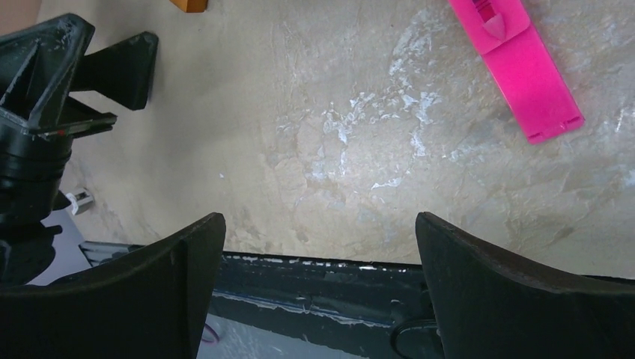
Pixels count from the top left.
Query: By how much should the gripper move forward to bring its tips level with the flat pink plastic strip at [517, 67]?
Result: 2.4 inches
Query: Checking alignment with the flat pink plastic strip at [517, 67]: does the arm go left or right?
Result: right
